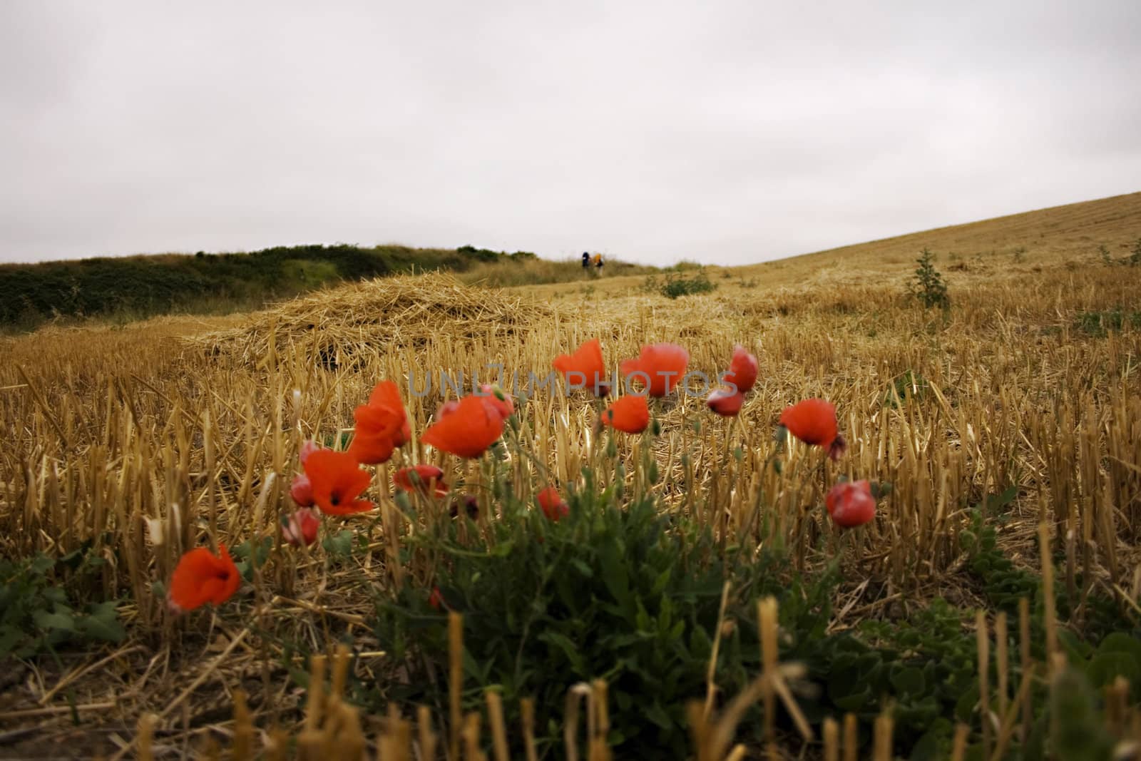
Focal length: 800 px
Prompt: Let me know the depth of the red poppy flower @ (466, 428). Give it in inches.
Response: The red poppy flower @ (466, 428) sits about 24.9 inches away.

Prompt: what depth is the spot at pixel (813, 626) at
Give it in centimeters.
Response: That's 66.8 centimeters.

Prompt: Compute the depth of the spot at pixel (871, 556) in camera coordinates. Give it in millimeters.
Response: Looks like 857 millimeters.

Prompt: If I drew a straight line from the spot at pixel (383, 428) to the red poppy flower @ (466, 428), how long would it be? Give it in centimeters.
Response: 8.8 centimeters

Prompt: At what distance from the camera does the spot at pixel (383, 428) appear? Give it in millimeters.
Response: That's 676 millimeters.

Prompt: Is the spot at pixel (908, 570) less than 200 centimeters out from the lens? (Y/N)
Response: Y

